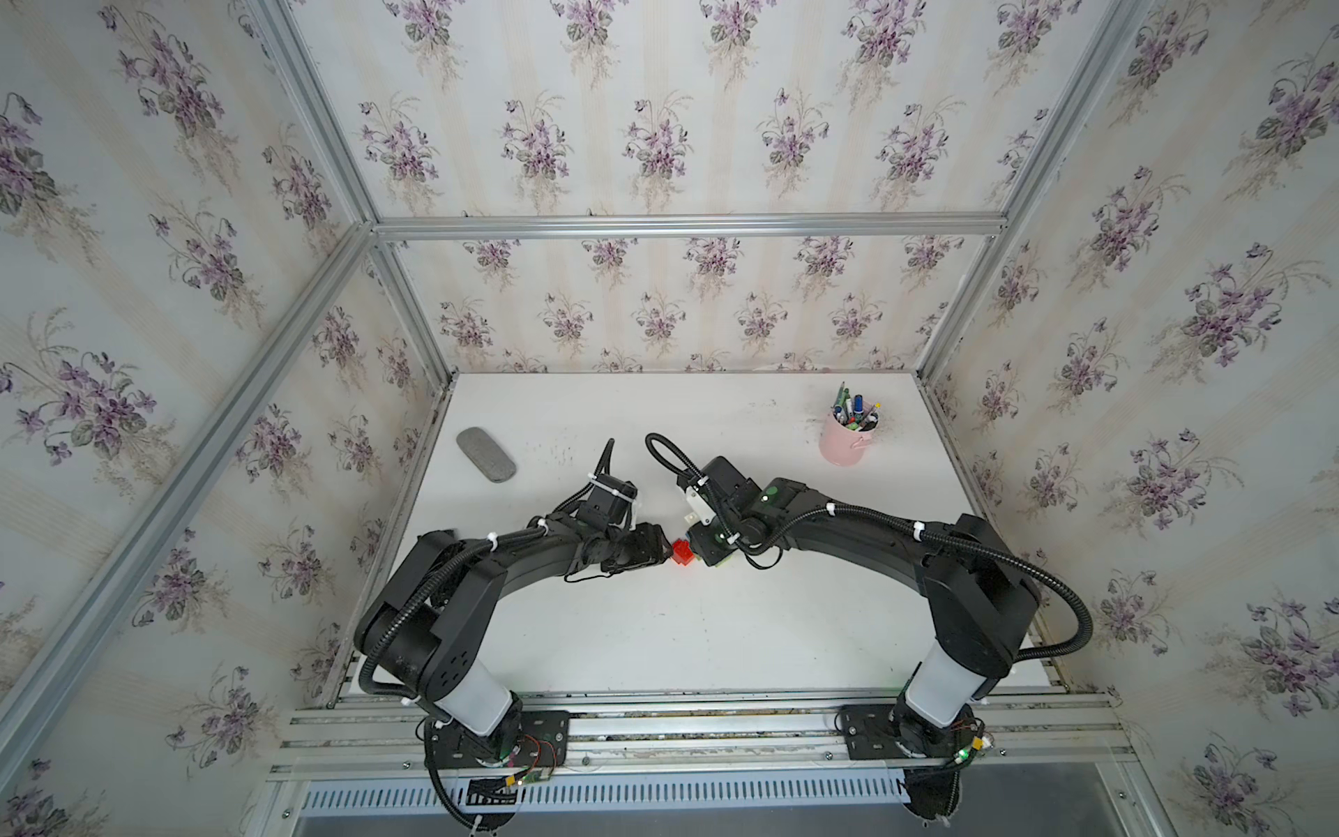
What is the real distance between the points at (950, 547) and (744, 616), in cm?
44.6
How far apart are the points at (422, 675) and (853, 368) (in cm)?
111.8
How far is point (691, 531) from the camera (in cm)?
77.5
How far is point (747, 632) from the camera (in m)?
0.85
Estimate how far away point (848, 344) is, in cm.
121.8
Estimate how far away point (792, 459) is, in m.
1.08
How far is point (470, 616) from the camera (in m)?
0.45
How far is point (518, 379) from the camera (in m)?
1.25
